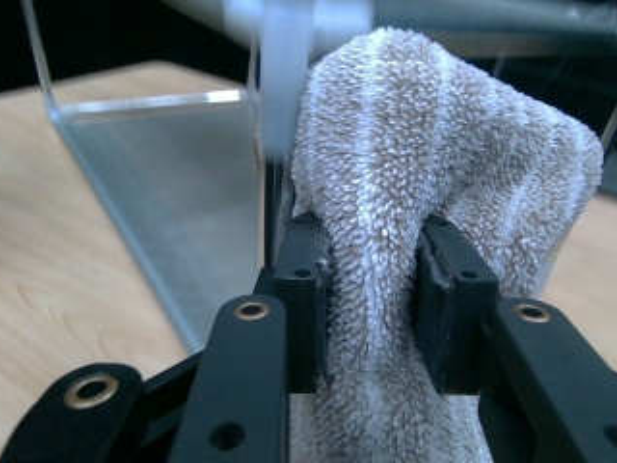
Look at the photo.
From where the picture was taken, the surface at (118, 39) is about 141 cm away.
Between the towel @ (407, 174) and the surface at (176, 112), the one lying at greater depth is the surface at (176, 112).
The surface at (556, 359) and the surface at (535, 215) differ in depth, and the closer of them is the surface at (556, 359).
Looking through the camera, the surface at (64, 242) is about 32 cm away.
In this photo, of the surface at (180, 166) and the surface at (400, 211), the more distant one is the surface at (180, 166).
